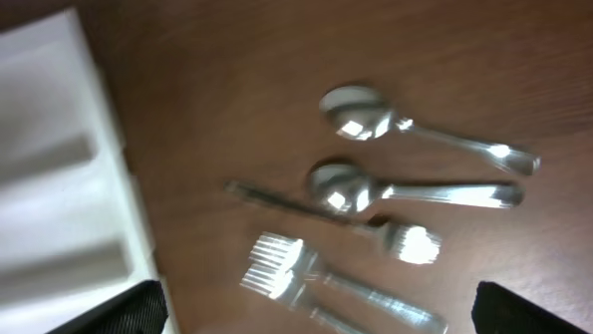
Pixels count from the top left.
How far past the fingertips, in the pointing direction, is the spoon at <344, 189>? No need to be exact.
roughly 19 centimeters

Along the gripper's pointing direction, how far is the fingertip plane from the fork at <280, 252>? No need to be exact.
roughly 18 centimeters

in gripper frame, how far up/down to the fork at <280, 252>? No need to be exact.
down by 12 centimeters

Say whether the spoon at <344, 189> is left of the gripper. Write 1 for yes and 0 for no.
0

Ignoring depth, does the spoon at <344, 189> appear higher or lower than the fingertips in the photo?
higher

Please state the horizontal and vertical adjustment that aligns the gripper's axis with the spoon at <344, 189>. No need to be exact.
right by 2 centimeters, then down by 6 centimeters

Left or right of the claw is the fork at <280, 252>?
left

